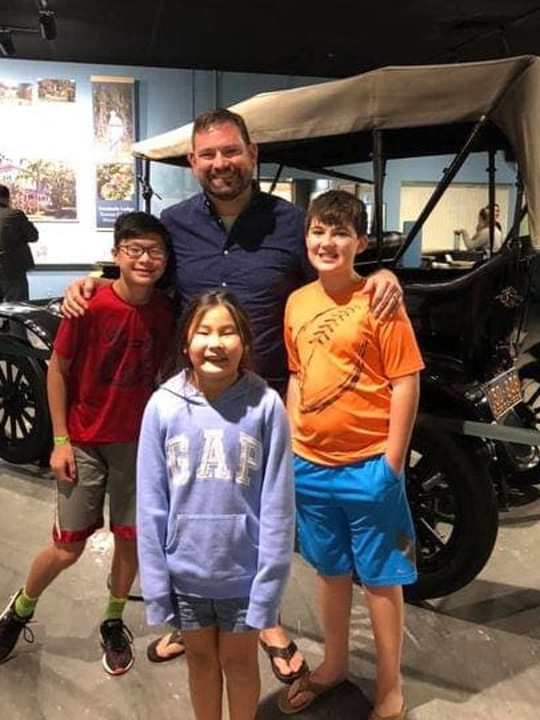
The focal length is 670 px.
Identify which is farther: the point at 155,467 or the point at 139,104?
the point at 139,104

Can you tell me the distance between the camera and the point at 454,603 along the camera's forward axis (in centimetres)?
276

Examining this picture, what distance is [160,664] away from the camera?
2359 mm

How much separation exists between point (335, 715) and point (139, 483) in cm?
109

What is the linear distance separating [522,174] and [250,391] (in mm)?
1506

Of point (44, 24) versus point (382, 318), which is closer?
point (382, 318)

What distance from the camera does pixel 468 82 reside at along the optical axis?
2.47 meters

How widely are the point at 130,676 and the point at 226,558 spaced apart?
1.02 metres

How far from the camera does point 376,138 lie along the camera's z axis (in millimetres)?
2670

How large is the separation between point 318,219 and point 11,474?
305cm

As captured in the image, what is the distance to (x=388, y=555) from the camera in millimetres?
1897

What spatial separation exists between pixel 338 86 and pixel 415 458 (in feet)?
6.52

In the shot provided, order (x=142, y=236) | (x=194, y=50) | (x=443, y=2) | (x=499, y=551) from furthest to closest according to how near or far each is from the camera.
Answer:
(x=194, y=50)
(x=443, y=2)
(x=499, y=551)
(x=142, y=236)

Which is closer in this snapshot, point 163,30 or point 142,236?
point 142,236

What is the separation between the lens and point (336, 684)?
2.24 metres

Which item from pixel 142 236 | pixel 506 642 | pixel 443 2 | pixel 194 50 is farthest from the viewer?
pixel 194 50

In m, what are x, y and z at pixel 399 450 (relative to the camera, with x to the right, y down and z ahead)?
(0.35, 0.25, 1.82)

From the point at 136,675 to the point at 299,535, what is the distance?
796 millimetres

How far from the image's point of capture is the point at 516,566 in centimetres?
305

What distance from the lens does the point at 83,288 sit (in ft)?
6.91

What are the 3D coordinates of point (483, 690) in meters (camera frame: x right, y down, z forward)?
(0.71, 1.10, 2.24)

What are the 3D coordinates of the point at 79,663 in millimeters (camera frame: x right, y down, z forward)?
(-664, 1057, 2383)

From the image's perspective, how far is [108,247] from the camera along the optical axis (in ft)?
29.9
